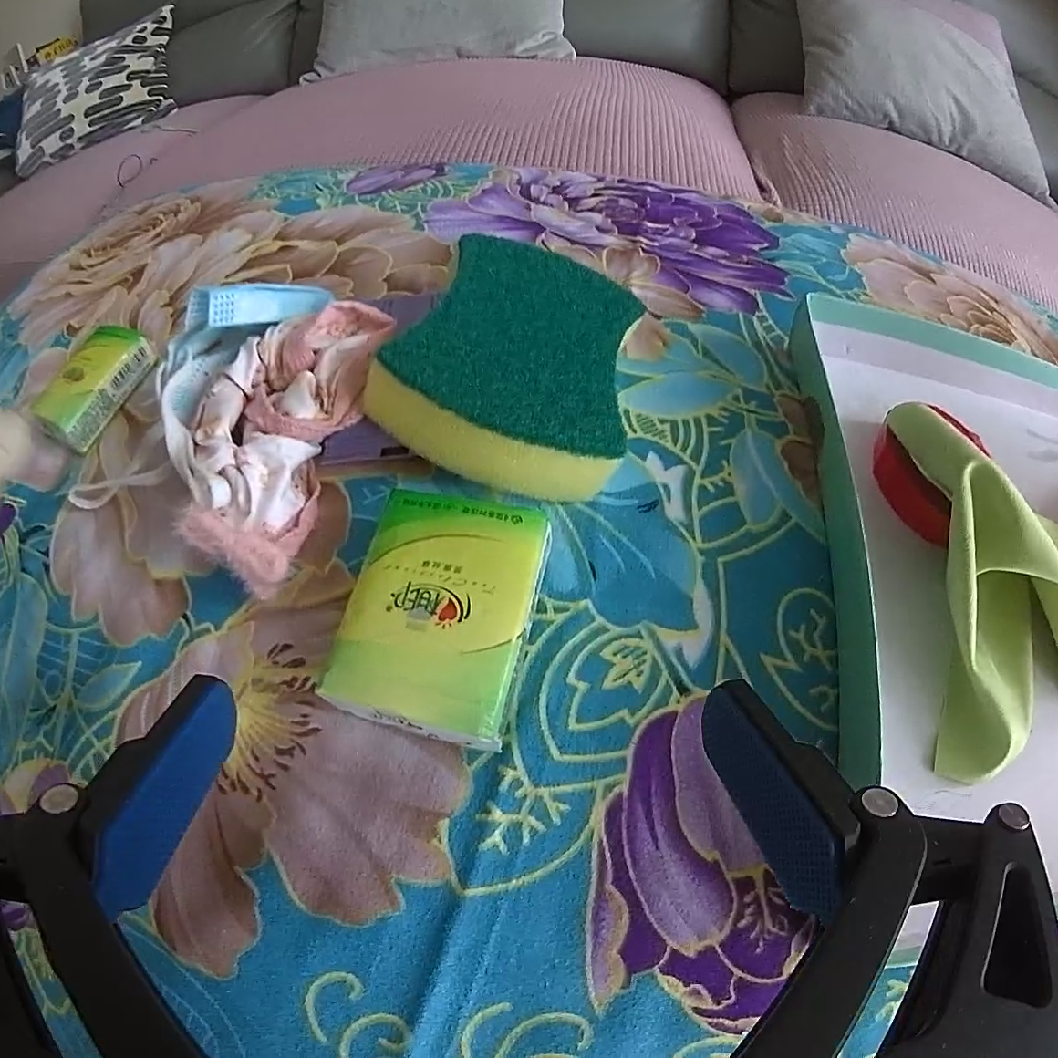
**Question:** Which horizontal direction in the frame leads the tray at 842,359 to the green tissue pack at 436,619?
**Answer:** Left

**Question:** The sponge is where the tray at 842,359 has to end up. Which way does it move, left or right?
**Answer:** Left

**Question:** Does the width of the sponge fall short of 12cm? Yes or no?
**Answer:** Yes

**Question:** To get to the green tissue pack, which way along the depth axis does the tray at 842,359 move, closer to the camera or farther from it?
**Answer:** Closer

